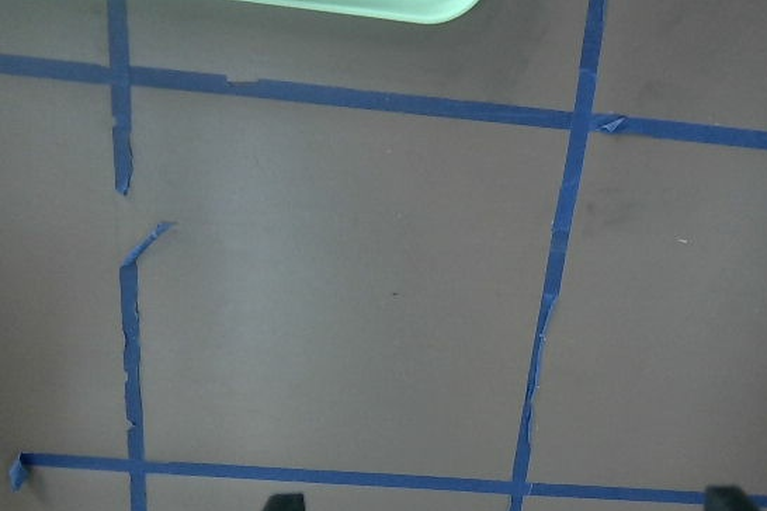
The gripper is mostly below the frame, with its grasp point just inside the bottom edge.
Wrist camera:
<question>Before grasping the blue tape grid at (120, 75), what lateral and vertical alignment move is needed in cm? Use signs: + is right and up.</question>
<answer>[-18.5, 14.0]</answer>
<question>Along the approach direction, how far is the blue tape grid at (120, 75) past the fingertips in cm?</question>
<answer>18.9</answer>
